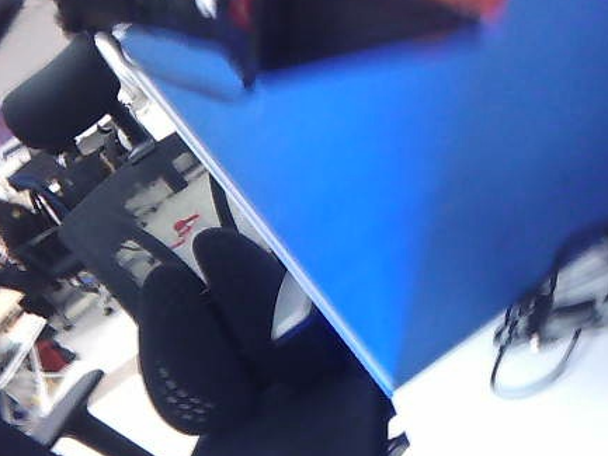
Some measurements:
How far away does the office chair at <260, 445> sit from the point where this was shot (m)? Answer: 1.280 m
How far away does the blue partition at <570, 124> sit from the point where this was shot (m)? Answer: 0.622 m
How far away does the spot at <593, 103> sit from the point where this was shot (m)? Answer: 0.618 m
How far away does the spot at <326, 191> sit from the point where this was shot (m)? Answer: 0.615 m
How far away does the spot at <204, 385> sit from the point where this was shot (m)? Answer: 1.380 m
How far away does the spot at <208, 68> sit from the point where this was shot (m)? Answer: 0.564 m
